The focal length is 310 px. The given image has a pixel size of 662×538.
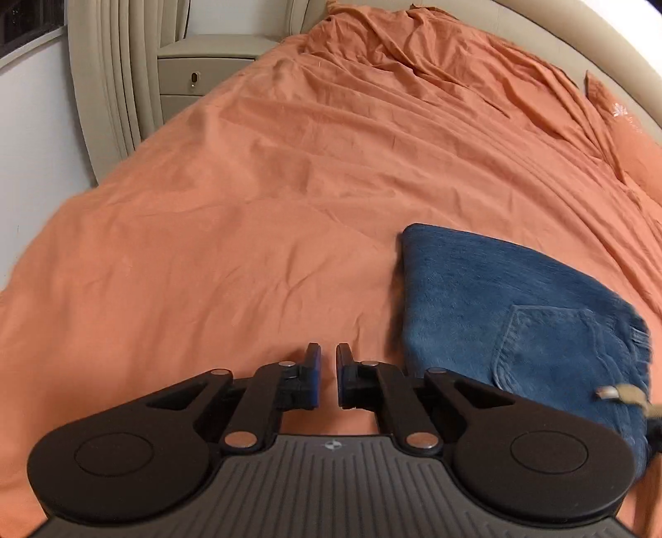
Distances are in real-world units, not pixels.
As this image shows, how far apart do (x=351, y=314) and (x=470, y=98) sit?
0.57 metres

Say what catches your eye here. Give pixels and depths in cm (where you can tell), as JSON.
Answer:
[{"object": "orange pillow", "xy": [624, 132]}, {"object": "blue denim pants", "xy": [504, 306]}, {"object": "orange bed sheet", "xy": [248, 206], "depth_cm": 20.8}, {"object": "beige nightstand", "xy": [203, 70], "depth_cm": 73.0}]

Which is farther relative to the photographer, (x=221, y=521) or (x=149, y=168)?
(x=149, y=168)

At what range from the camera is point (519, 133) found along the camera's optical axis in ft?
1.61

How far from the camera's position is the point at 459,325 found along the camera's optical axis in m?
0.18

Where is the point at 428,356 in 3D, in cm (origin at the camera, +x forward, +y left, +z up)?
(16.2, -5.6, -4.6)

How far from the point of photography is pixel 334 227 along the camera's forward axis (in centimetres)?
21.9

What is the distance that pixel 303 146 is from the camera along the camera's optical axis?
0.28 m

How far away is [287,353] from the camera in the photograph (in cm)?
15.4

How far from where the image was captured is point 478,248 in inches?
8.16

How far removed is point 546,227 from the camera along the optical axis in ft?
0.98

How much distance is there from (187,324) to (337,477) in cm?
13.2

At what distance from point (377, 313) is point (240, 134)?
219mm

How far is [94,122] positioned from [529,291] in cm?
97.0

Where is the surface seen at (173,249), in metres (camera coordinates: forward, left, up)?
(0.175, 0.097, 0.015)

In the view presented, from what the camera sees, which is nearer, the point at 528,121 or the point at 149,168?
the point at 149,168

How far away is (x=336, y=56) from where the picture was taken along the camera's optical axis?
23.39 inches

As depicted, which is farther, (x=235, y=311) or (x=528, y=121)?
(x=528, y=121)
